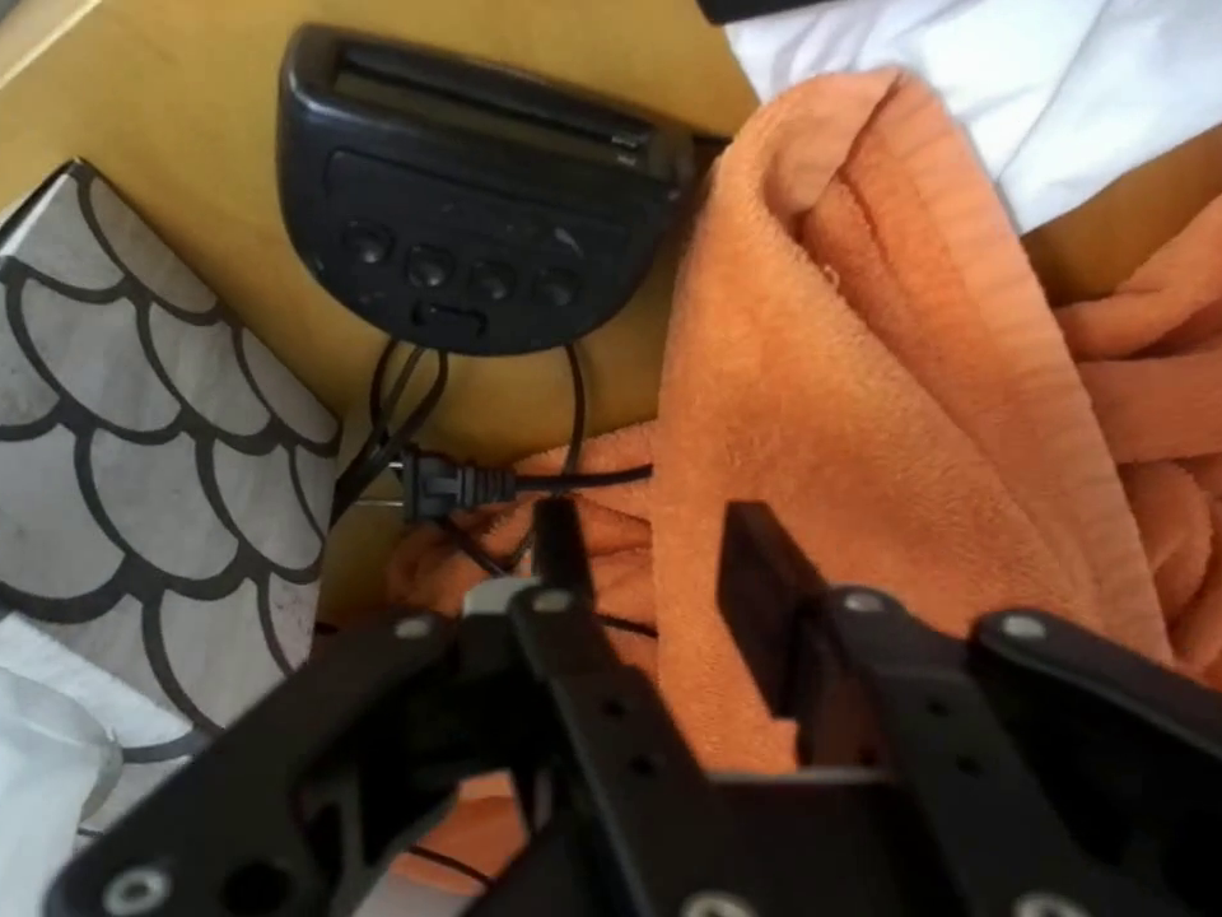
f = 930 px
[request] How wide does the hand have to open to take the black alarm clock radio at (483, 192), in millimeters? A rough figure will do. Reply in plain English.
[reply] It measures about 90 mm.
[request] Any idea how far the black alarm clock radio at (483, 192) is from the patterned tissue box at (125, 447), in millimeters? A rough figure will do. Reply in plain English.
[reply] Close to 100 mm.
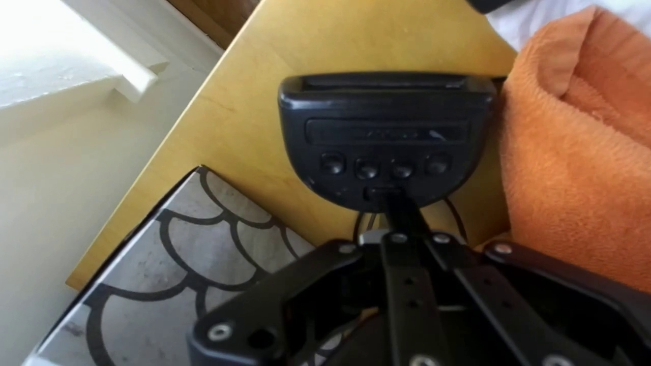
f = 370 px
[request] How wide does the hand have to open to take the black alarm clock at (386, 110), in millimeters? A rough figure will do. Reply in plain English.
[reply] It measures about 53 mm.
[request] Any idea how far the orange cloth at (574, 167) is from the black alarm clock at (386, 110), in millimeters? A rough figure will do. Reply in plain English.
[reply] Close to 81 mm.
